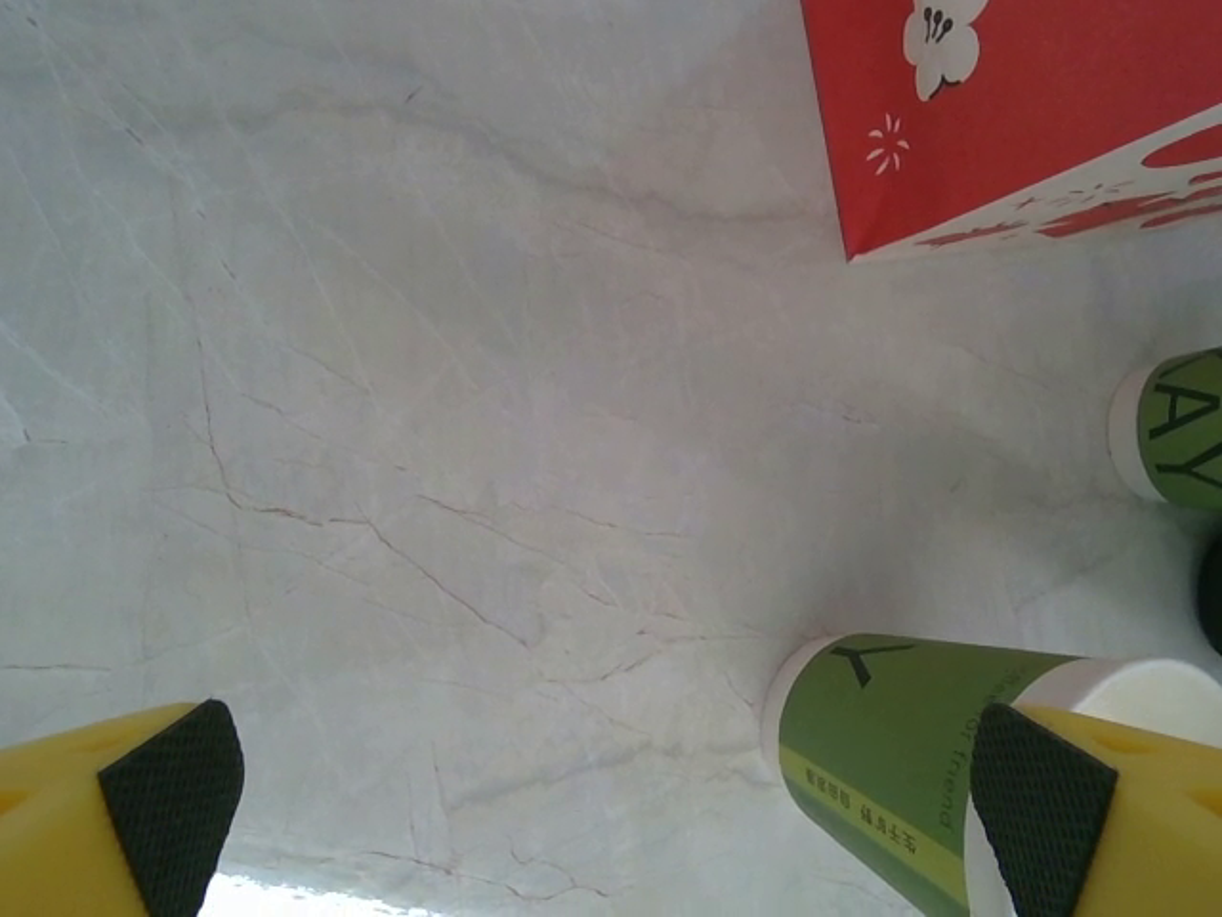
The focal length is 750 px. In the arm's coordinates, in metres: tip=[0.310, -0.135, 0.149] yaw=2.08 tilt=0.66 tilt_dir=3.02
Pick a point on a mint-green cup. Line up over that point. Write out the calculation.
Mint-green cup: pixel (1165, 421)
Spot straight below the gripper: (407, 614)
Error right in the image ≈ 0.298 m
Error up in the image ≈ 0.064 m
Image right, in the arm's axes = (cos(yaw), sin(yaw)) = (cos(2.08), sin(2.08)) = (-0.487, 0.873)
Image up, in the arm's axes = (-sin(yaw), cos(yaw)) = (-0.873, -0.487)
Move = error right × image right + error up × image up = 0.298 × (-0.487, 0.873) + 0.064 × (-0.873, -0.487) = (-0.201, 0.229) m
New position = tip + move = (0.310, -0.135) + (-0.201, 0.229) = (0.109, 0.094) m
Length of the move = √((-0.201)² + 0.229²) = 0.305 m
Lined up already (within 0.02 m)? 0.305 ≥ 0.02, so no
